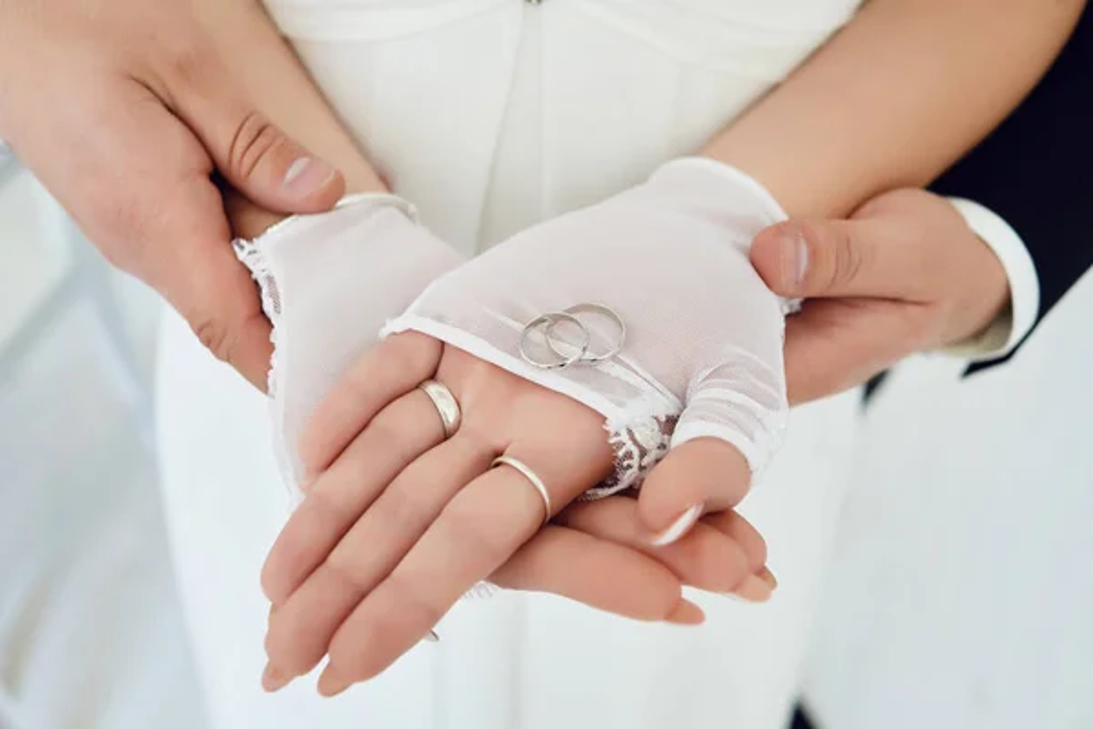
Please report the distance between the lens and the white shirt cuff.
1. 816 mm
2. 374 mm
2
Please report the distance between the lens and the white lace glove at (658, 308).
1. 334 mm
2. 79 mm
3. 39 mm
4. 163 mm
1
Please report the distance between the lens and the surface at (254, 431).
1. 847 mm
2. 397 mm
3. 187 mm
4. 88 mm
2
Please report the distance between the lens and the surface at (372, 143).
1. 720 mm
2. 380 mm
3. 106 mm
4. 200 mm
2
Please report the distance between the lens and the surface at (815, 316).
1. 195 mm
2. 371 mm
2
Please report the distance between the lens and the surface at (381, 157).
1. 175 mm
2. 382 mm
2
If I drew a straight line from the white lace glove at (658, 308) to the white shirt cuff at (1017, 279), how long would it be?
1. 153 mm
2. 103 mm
2
